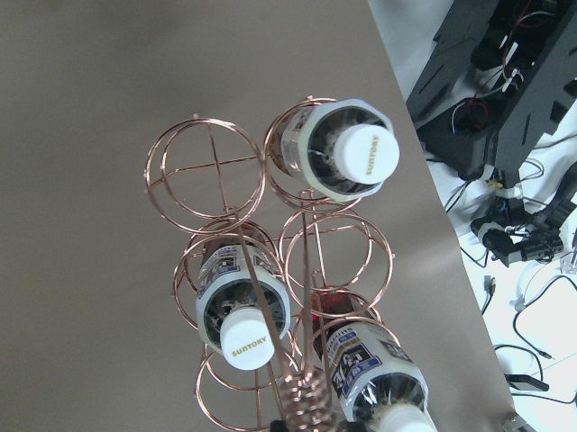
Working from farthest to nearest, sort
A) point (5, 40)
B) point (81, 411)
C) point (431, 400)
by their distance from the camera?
point (431, 400), point (81, 411), point (5, 40)

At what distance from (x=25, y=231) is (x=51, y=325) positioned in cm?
11.5

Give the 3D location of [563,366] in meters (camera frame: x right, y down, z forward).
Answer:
(0.458, 0.248, 0.694)

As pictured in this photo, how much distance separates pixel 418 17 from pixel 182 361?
22.39 inches

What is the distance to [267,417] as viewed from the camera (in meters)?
0.541

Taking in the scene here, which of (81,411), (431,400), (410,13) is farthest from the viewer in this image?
(410,13)

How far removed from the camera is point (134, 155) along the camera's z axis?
0.483m

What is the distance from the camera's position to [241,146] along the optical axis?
0.495 metres

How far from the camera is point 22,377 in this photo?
502 mm

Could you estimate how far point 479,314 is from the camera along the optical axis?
55.0 centimetres

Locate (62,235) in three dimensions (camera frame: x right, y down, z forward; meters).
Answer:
(-0.263, 0.020, 0.486)

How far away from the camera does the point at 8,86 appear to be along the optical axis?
18.12 inches

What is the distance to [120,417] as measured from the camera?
1.709ft

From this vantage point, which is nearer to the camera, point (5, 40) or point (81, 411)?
point (5, 40)

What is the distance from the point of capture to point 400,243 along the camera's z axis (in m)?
0.530

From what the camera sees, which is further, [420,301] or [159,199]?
[420,301]

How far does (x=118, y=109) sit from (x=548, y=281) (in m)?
0.697

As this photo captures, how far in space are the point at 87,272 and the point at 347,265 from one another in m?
0.313

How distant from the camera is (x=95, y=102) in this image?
1.548 ft

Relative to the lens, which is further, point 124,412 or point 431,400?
point 431,400

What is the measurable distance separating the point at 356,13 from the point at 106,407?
1.849 feet

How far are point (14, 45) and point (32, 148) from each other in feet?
0.367

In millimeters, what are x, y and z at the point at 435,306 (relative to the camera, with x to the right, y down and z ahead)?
(191, 115, 545)
